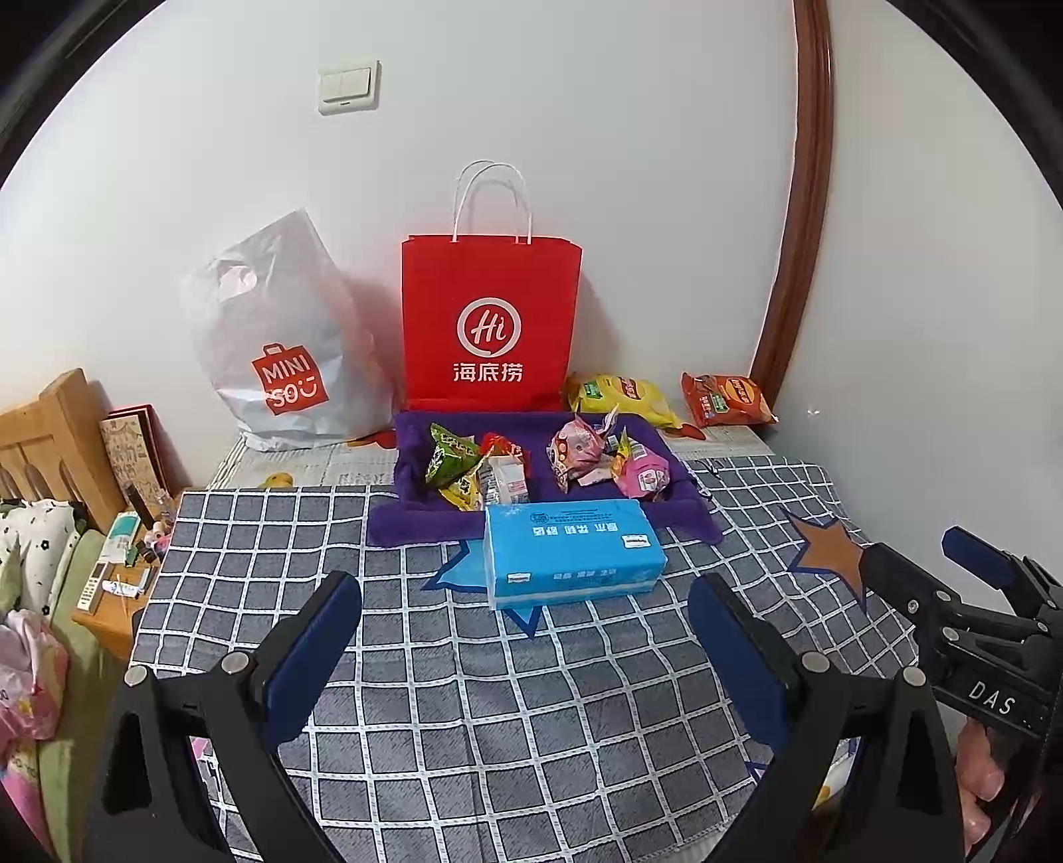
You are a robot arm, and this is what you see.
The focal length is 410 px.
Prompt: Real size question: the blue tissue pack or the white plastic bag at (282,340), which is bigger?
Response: The white plastic bag

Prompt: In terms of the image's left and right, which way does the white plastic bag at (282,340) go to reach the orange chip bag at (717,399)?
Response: Right

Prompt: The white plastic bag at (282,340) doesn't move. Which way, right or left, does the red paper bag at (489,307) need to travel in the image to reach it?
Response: Left

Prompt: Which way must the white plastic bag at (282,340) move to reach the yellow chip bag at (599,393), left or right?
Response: Right

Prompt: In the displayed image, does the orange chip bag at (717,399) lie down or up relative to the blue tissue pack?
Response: Up

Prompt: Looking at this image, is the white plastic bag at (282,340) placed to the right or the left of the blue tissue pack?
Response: Left

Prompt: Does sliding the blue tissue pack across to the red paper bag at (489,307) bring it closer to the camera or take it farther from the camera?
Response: Farther

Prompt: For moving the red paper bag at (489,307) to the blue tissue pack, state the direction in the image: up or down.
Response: Down

